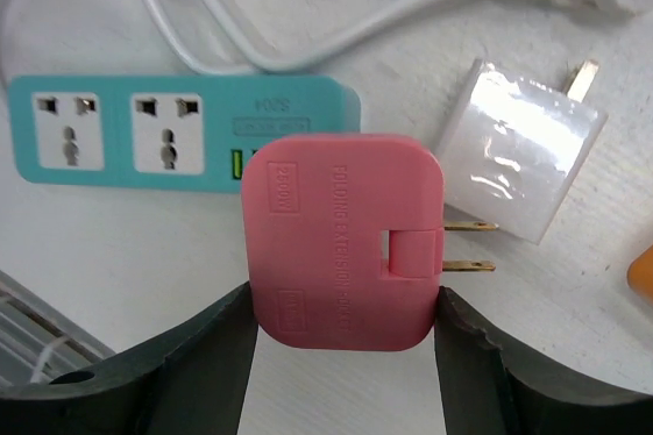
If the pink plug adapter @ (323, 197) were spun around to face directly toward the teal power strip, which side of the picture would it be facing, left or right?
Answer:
left
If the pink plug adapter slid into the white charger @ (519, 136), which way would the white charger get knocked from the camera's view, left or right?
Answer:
right
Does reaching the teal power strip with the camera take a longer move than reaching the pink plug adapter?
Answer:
yes
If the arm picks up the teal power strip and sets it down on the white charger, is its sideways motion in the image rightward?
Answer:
yes
